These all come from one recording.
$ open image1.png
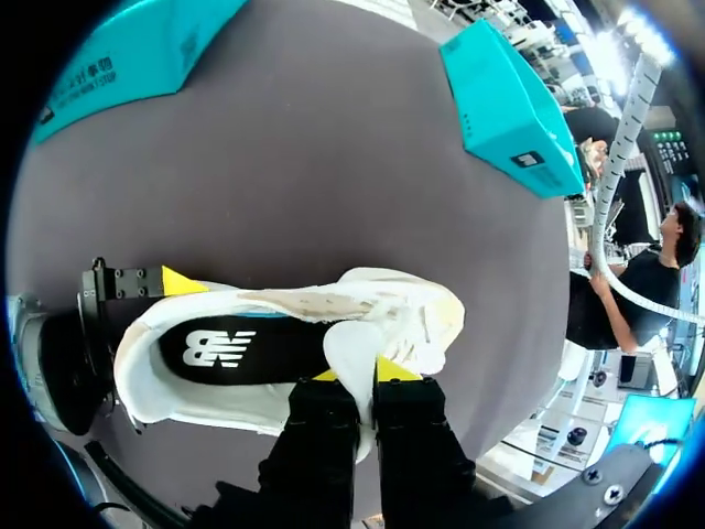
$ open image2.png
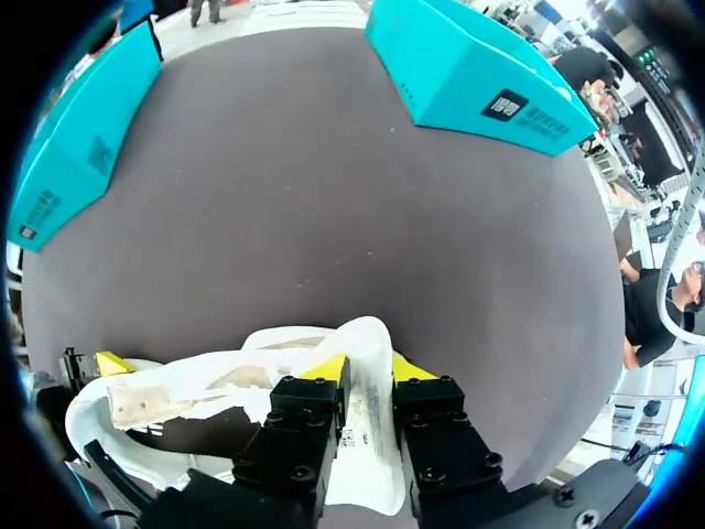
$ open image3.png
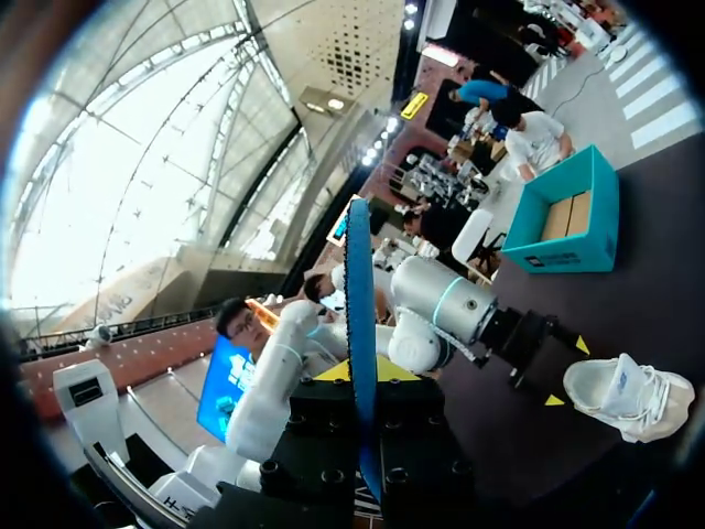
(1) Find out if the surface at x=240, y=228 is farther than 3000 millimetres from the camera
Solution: yes
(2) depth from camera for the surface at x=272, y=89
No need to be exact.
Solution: Its depth is about 3749 millimetres.
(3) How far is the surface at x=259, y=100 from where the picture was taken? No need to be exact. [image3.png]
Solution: The surface at x=259, y=100 sits about 3643 millimetres away.
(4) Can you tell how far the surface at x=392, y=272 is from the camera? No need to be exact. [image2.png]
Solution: Looks like 200 millimetres.
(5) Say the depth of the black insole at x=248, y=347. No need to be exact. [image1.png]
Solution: Roughly 151 millimetres from the viewpoint.
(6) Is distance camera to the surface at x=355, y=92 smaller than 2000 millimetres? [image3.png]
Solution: no
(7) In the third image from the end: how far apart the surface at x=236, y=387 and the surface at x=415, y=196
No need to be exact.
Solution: That's roughly 270 millimetres.
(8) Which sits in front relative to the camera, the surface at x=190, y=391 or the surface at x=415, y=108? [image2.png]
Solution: The surface at x=190, y=391 is closest.
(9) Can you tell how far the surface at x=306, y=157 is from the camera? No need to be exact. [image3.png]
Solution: Close to 6094 millimetres.
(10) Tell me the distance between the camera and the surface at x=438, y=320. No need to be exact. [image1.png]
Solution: About 192 millimetres.
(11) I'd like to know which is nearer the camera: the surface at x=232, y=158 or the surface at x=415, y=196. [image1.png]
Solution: Going with the surface at x=232, y=158.
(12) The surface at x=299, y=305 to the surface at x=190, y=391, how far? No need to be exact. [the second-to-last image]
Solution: ~116 millimetres
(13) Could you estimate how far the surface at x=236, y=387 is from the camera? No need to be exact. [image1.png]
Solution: About 142 millimetres.
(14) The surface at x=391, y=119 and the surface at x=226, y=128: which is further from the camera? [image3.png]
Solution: The surface at x=391, y=119 is further.
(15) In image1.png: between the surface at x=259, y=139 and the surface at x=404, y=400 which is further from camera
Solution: The surface at x=259, y=139 is deeper.
